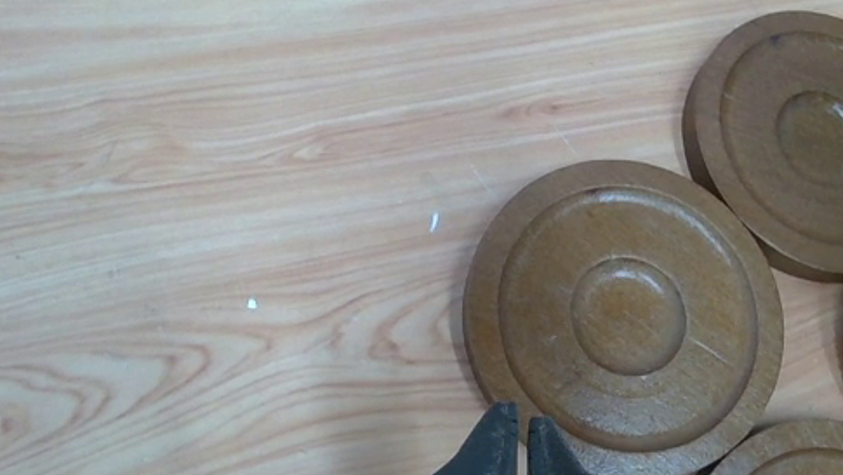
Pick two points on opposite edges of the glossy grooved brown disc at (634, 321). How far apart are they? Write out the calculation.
Real span ≈ 10.8 cm
Endpoints: (493, 223), (760, 409)
Span in the image = √((760 − 493)² + (409 − 223)²) = 325 px
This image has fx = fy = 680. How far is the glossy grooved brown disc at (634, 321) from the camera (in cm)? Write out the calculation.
Distance from the camera = focal length × real span / span in the image = 680 × 10.8 / 325 = 22.6 cm
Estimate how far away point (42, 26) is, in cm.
21.9
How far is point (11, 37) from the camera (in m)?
0.216
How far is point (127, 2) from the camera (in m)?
0.226
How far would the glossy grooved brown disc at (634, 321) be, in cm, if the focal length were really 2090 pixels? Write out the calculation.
Distance from the camera = focal length × real span / span in the image = 2090 × 10.8 / 325 = 69.5 cm
